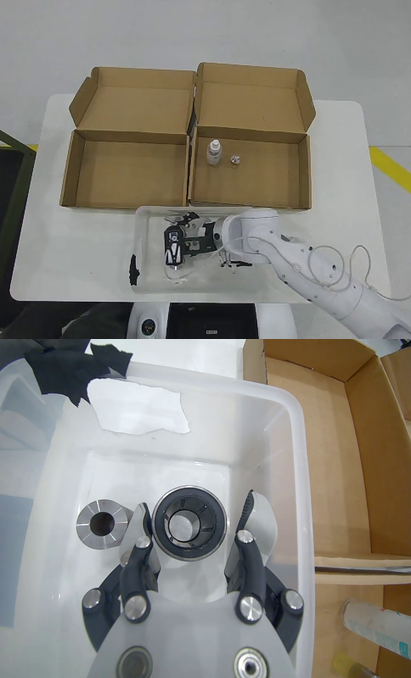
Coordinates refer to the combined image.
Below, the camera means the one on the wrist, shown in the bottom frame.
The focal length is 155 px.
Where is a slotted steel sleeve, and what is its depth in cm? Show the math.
Pixel: (100, 523)
Edge pixels: (92, 548), (111, 500)
Size in pixels = sqrt((111 - 92)^2 + (548 - 500)^2) = 52 px
Actual size ≈ 3.8 cm
Depth = focal length * actual size / size in pixels = 155 * 3.8 / 52 = 11.3 cm
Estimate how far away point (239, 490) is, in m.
0.178
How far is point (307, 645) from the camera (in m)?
0.074
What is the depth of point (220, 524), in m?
0.107
